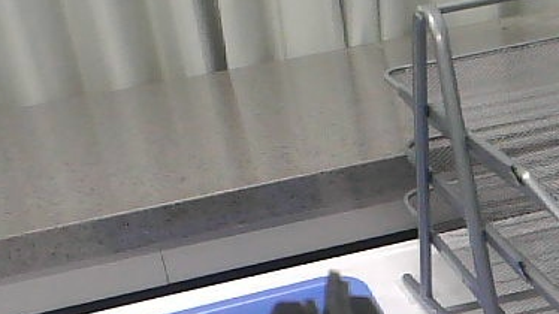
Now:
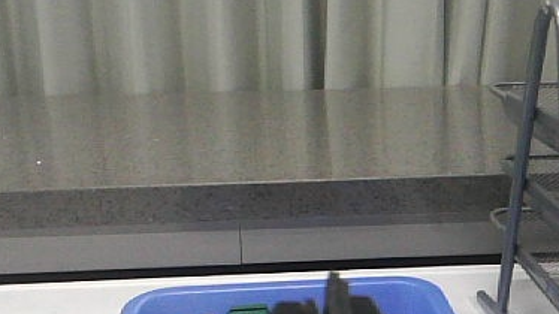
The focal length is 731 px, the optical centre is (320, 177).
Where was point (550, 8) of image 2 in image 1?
[423, 14]
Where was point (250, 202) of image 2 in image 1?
[165, 223]
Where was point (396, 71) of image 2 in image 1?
[297, 37]
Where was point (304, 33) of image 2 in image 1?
[197, 16]
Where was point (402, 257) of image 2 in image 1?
[328, 248]
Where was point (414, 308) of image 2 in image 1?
hidden
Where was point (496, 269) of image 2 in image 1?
[419, 245]
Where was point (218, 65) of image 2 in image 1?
[114, 61]
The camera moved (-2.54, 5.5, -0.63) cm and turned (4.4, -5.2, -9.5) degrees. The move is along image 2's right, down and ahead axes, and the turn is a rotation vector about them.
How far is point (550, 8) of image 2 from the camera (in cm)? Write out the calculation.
Match in image 1: (423, 14)
Lens distortion: small
Without the rotation = (423, 14) rotated by (-4.4, 5.2, 9.5) degrees = (511, 94)
Parallax in y = 94 - 8 = 86 px
Pixels from centre = 94 - 177 = -83 px
Depth = (focal length × move down - pixels from centre × move ahead) / parallax = (731 × 5.5 - (-83) × (-0.63)) / 86 = (4020.5 - 52.29) / 86 = 3968.21 / 86 = 46.1 cm
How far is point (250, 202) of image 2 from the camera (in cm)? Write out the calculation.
Match in image 1: (165, 223)
Lens distortion: small
Without the rotation = (165, 223) rotated by (-4.4, 5.2, 9.5) degrees = (222, 258)
Parallax in y = 258 - 202 = 56 px
Pixels from centre = 258 - 177 = 81 px
Depth = (focal length × move down - pixels from centre × move ahead) / parallax = (731 × 5.5 - 81 × (-0.63)) / 56 = (4020.5 - (-51.03)) / 56 = 4071.53 / 56 = 72.7 cm
